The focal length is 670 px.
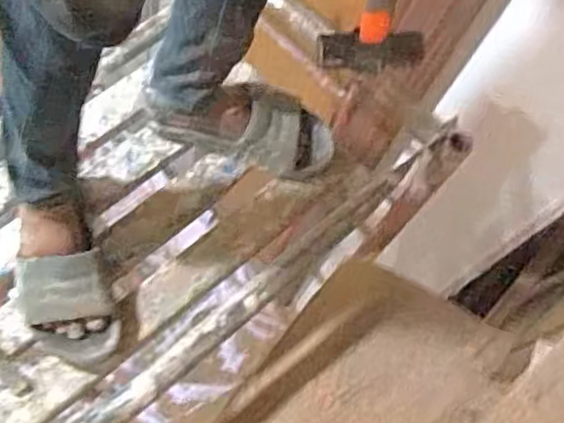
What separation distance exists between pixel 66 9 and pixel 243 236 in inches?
21.28

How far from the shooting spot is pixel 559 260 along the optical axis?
1.506m

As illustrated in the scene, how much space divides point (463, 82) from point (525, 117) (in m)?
0.116

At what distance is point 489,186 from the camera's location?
136.2 cm

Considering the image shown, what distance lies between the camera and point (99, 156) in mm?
992

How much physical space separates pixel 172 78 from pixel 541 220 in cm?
77.3

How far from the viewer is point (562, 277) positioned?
147.3 centimetres

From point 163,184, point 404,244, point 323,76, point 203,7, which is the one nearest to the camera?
point 203,7

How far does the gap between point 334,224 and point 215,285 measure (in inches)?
7.95

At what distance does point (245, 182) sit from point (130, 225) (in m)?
0.187

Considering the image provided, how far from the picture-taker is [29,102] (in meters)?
0.633

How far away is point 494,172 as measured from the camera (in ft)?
4.354

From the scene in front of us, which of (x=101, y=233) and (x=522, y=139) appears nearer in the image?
(x=101, y=233)

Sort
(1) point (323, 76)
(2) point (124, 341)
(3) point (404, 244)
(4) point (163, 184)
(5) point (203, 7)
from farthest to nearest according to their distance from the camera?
(3) point (404, 244)
(1) point (323, 76)
(4) point (163, 184)
(2) point (124, 341)
(5) point (203, 7)

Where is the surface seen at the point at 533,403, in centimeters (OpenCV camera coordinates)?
(29.5, 22.9, 88.4)

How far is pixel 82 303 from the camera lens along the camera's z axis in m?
0.846

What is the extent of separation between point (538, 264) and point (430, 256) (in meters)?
0.225

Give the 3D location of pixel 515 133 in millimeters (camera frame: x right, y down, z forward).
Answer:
(387, -134, 1227)

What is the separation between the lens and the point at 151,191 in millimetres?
983

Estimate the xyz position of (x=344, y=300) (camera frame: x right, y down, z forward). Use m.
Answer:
(0.102, 0.152, 1.200)

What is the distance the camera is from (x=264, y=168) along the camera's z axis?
3.287 feet

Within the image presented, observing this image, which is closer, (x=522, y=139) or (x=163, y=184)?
(x=163, y=184)

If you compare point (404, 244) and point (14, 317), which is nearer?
point (14, 317)
